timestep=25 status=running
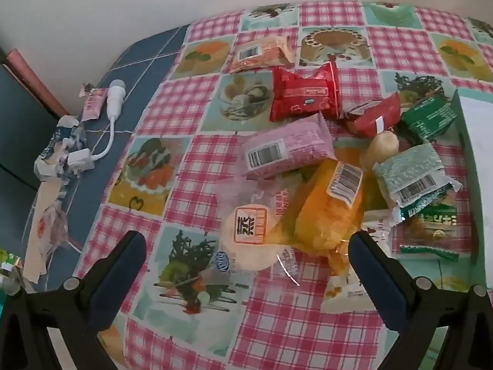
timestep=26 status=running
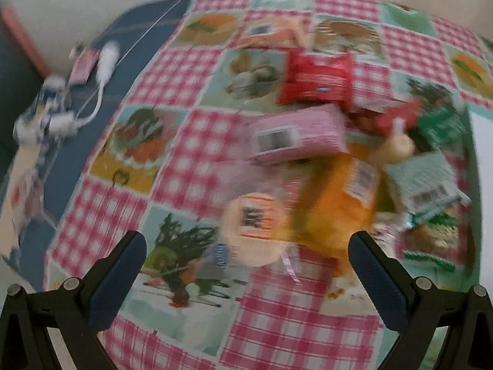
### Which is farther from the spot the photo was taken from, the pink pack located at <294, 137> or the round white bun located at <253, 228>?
The pink pack

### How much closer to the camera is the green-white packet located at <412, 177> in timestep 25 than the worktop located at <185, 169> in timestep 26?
89 millimetres

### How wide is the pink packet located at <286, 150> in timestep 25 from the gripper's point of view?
43 millimetres

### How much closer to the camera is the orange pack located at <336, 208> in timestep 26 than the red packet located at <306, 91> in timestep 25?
104 millimetres

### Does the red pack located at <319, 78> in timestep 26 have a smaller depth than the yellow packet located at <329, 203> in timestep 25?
No

